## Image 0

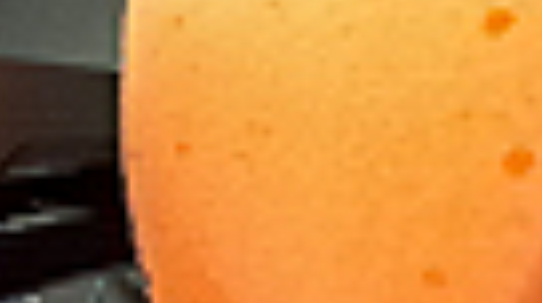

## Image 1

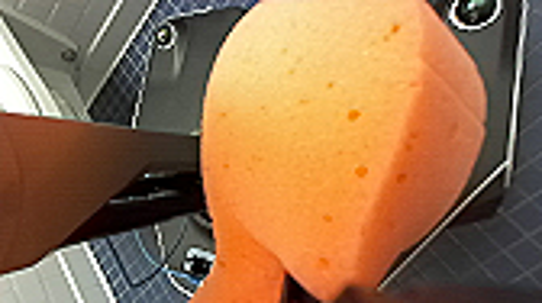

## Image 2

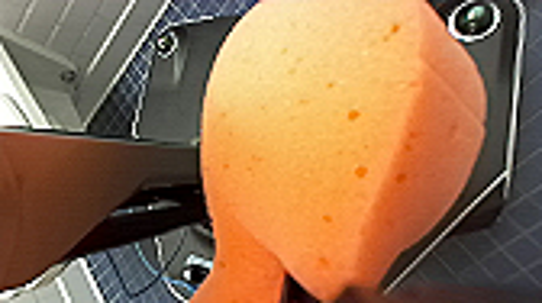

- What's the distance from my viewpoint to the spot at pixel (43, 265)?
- Approximately 147 mm.
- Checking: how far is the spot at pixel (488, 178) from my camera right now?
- The spot at pixel (488, 178) sits about 373 mm away.
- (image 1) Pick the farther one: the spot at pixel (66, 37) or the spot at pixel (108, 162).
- The farther one is the spot at pixel (66, 37).
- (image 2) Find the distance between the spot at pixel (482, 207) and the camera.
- Somewhere near 370 mm.
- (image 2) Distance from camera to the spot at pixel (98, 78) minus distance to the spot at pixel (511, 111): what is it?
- 695 mm.
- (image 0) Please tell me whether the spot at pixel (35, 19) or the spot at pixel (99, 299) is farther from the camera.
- The spot at pixel (35, 19) is further.
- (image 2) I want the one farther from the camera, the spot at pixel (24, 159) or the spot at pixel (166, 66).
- The spot at pixel (166, 66) is further.
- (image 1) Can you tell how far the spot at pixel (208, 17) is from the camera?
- It's roughly 587 mm from the lens.
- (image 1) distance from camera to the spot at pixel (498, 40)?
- Close to 384 mm.
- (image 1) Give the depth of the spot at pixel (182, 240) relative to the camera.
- 519 mm or so.
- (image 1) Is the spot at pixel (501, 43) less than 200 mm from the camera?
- no
